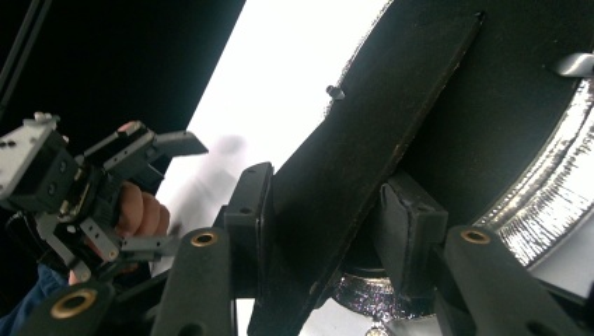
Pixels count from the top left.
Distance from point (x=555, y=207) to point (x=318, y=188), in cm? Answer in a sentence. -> The vector from point (x=318, y=188) to point (x=555, y=207) has a length of 6.1 cm.
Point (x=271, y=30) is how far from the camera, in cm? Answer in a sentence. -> Point (x=271, y=30) is at a depth of 32.5 cm.
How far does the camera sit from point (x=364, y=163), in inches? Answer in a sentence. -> Relative to the camera, point (x=364, y=163) sits at a depth of 3.5 in.
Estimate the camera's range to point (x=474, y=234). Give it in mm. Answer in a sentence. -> From the viewpoint of this photo, point (x=474, y=234) is 65 mm away.
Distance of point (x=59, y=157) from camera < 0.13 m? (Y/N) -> N
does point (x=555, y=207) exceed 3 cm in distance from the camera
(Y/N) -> Y
